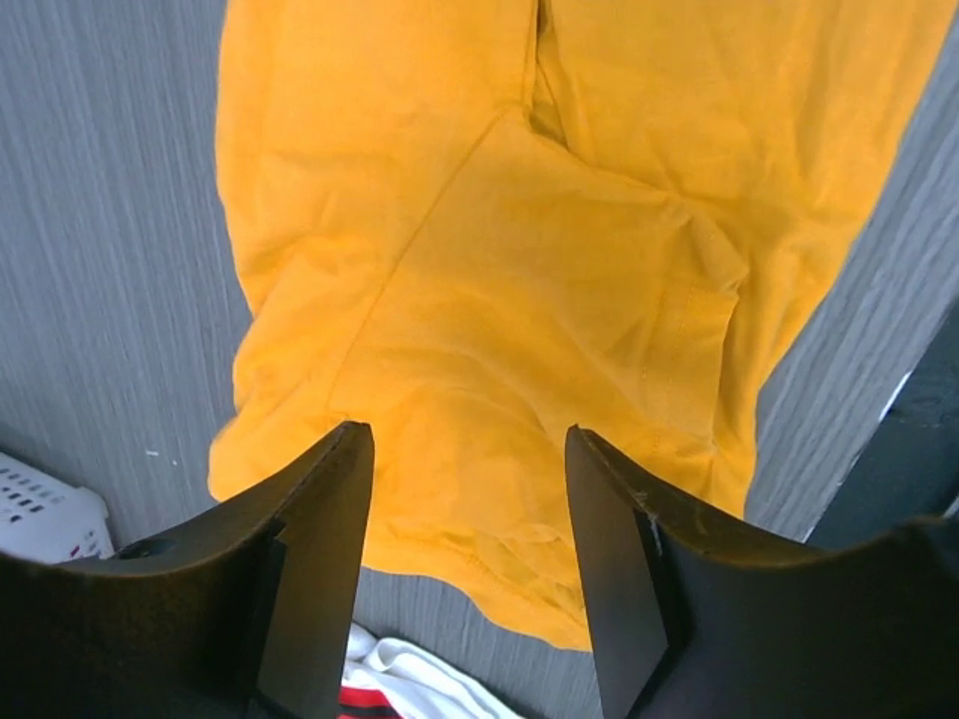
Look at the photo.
How much left-right adjustment before the fingers are lined up with the cloth located at (520, 220)? In metres, please.
right: 0.016

Say the depth of the cloth located at (520, 220). In metres, please. Leave out the unit.
0.177

